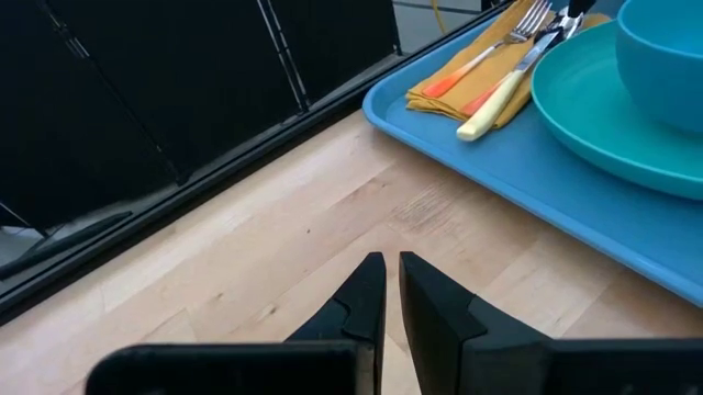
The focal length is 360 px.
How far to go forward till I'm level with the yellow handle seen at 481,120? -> around 8.8 inches
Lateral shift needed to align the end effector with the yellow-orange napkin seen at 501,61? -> right: 5.9 inches
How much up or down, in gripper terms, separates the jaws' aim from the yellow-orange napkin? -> up: 2.6 inches
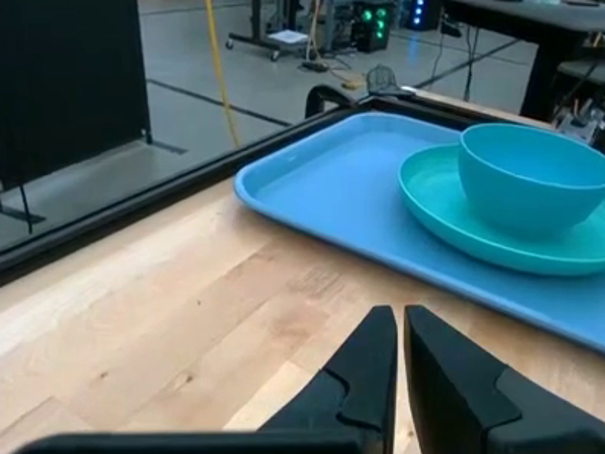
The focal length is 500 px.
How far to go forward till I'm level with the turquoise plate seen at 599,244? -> around 13.7 inches
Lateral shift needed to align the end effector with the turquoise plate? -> right: 9.1 inches
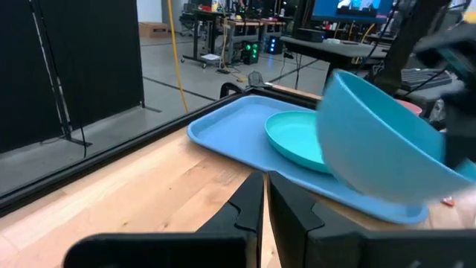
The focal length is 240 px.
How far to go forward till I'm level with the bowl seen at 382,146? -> around 2.4 inches
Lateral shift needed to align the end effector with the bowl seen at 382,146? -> right: 3.5 inches
